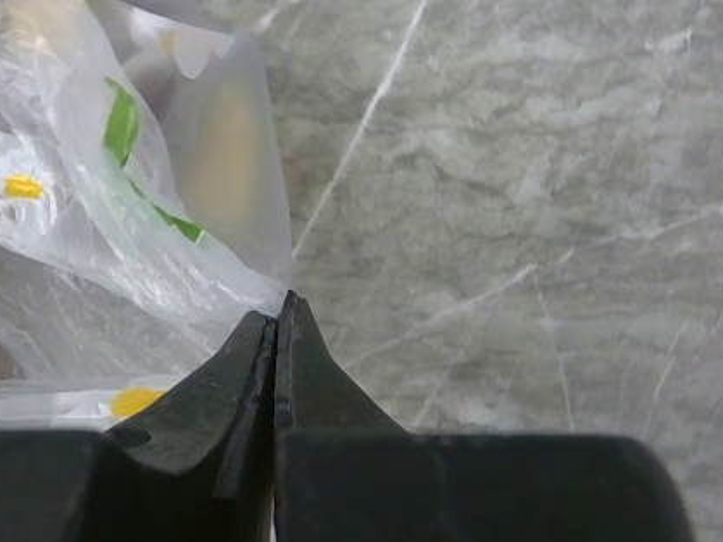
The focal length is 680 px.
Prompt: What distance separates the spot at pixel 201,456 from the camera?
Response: 0.066m or so.

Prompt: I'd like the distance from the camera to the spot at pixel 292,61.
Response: About 0.277m.

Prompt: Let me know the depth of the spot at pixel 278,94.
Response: Depth: 0.277m.

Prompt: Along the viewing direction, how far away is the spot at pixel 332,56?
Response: It's about 0.275m away.

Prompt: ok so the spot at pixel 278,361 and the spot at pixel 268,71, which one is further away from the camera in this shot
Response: Farther: the spot at pixel 268,71

